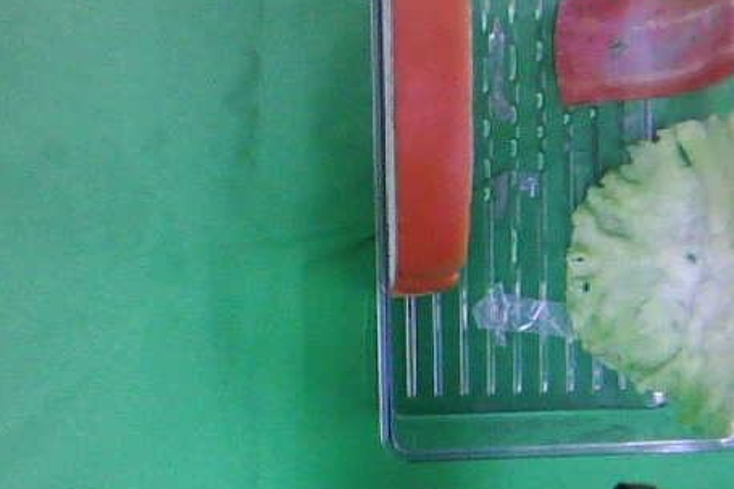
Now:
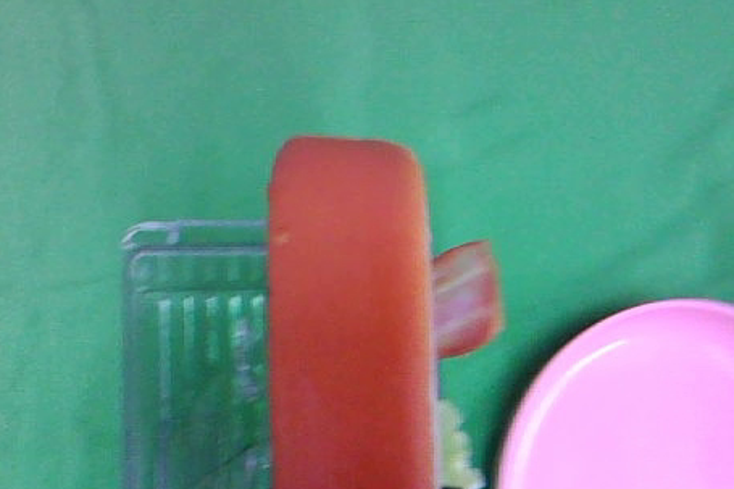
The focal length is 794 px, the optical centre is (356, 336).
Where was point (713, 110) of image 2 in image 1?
out of view
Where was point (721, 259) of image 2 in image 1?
out of view
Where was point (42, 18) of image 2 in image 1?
out of view
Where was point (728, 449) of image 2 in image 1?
out of view
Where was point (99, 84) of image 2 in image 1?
out of view
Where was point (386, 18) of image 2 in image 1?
out of view
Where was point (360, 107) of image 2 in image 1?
out of view
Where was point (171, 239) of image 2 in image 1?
out of view
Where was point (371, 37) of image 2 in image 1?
out of view
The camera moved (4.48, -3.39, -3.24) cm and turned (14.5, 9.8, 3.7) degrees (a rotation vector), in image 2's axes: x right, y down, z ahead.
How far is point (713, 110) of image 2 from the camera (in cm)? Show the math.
Match in image 1: out of view, so can't triangulate
Depth ≈ 45.9 cm
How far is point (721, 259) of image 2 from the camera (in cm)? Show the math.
Match in image 1: out of view, so can't triangulate
Depth ≈ 44.5 cm
